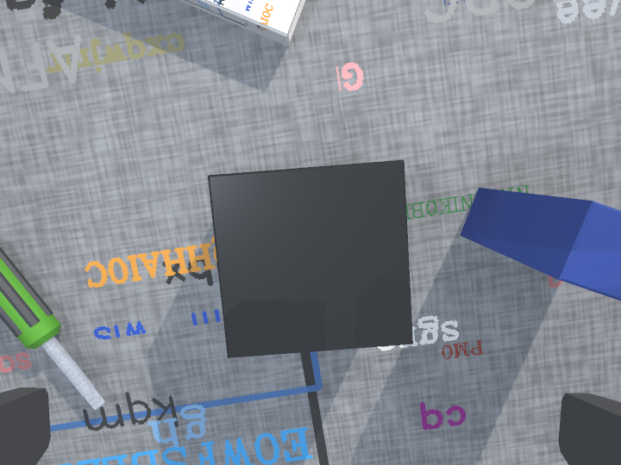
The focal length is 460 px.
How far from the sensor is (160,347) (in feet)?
0.805

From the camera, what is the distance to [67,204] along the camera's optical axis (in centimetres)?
23.4

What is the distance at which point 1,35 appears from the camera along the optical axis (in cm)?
22.2

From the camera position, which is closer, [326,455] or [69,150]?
[69,150]

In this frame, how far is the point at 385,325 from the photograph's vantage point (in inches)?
6.78

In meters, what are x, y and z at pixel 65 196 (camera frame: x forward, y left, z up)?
(0.234, 0.126, 0.018)

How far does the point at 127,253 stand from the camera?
0.238m

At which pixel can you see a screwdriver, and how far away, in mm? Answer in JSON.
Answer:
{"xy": [38, 325], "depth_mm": 226}

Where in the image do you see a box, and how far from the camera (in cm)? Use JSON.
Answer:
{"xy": [312, 258], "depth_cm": 16.9}

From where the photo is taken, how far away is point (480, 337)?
0.805 ft

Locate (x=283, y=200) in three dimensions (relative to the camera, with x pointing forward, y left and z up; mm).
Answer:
(165, 10, 12)

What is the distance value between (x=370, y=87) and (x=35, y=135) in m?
0.170

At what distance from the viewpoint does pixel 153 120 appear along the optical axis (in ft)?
0.749

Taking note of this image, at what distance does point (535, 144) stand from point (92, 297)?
243mm

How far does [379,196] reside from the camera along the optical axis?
0.543 ft

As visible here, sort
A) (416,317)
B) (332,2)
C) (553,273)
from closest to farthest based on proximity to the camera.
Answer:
(553,273) < (332,2) < (416,317)

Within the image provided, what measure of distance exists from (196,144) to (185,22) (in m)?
0.058

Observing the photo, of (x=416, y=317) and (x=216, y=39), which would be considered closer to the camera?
(x=216, y=39)

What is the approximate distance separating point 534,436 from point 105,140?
28.0 cm
